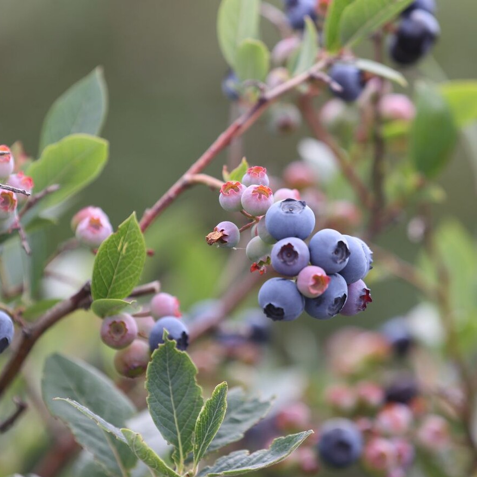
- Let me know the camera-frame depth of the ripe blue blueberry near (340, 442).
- Roughly 0.354 metres.
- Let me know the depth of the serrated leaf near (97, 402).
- Roughly 0.278 metres.
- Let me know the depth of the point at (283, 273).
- Roughly 0.234 metres.
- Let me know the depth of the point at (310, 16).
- Roughly 0.331 metres.
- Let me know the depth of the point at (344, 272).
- Roughly 0.239 metres.
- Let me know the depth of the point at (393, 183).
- Roughly 0.389 metres.
